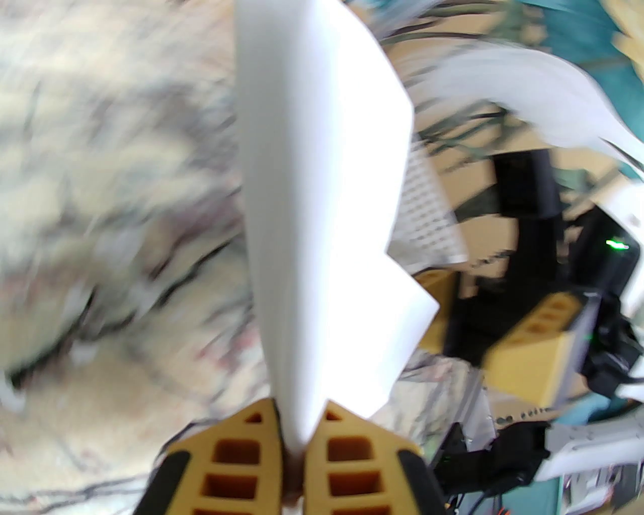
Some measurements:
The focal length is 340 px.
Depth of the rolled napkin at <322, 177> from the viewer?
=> Depth: 6.1 centimetres.
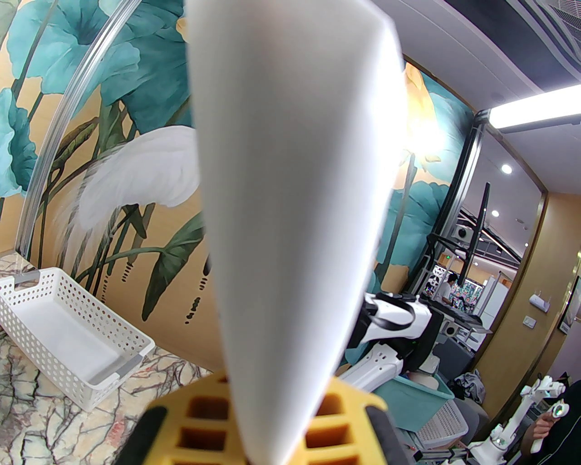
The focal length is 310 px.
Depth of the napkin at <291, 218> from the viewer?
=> Depth: 4.0 centimetres.
